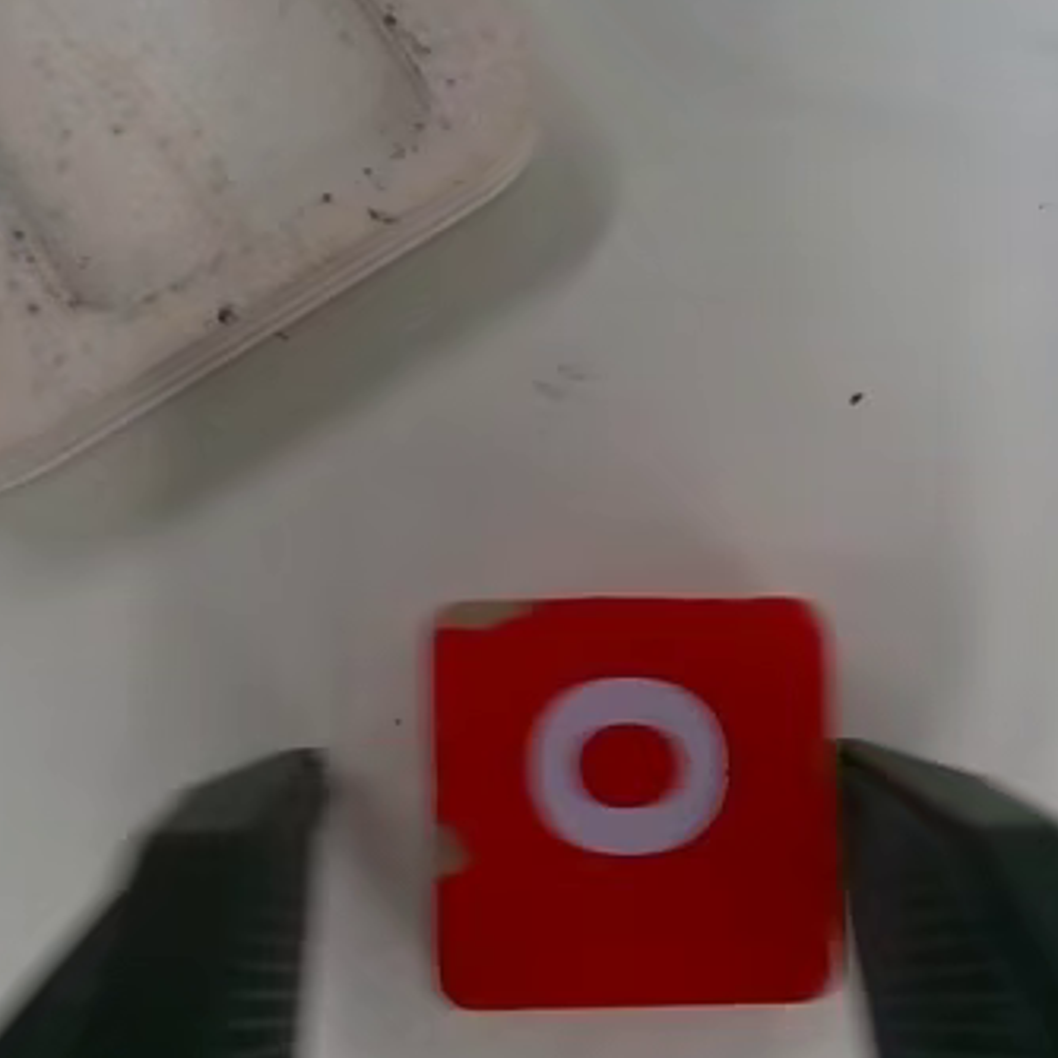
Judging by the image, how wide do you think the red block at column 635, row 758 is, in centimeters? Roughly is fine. 3
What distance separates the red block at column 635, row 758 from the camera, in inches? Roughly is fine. 4
